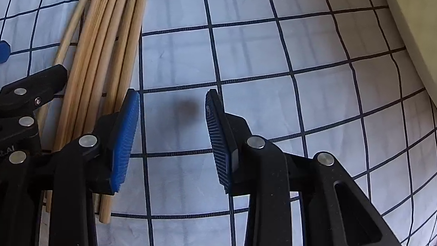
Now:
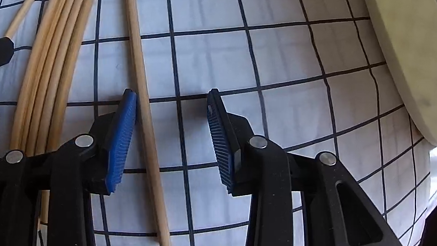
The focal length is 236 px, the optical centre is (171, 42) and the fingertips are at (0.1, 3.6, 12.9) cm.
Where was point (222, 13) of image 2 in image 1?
[253, 6]
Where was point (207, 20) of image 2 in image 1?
[241, 13]
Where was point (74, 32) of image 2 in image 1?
[118, 27]
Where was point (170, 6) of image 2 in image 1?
[206, 1]
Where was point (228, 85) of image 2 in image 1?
[263, 70]
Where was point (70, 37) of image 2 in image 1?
[115, 32]
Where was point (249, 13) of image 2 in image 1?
[278, 5]
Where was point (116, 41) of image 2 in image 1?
[158, 34]
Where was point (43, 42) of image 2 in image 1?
[88, 38]
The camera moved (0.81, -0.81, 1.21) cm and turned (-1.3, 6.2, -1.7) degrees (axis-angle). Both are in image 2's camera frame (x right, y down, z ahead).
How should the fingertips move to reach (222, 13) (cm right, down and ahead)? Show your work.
Same point in image 1: (253, 6)
Lens distortion: small
Corrected for the turn = (253, 6) rotated by (1.3, -6.2, 1.7) degrees = (227, 4)
Parallax in y = 4 - 13 = -9 px, too small to triangulate
Estimated depth: about 13.9 cm
Right of the camera = (x - centre x) * depth / focal length = (222 - 171) * 13.9 / 236 = 3.0 cm
Down from the camera = (y - centre y) * depth / focal length = (13 - 42) * 13.9 / 236 = -1.7 cm
Offset = (right, down, depth) - fingertips = (3.0, -1.7, 13.9) - (0.1, 3.6, 12.9) = (2.9, -5.3, 1.0) cm
Would the fingertips close on that exact spot? no
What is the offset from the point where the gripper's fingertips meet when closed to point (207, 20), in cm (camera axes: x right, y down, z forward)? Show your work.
Same point in image 1: (241, 13)
Lens distortion: too large to triangulate
Estimated depth: about 13.8 cm
Right of the camera = (x - centre x) * depth / focal length = (207 - 171) * 13.8 / 236 = 2.1 cm
Down from the camera = (y - centre y) * depth / focal length = (20 - 42) * 13.8 / 236 = -1.3 cm
Offset = (right, down, depth) - fingertips = (2.1, -1.3, 13.8) - (0.1, 3.6, 12.9) = (2.0, -4.9, 0.9) cm
Would the fingertips close on that exact spot? no
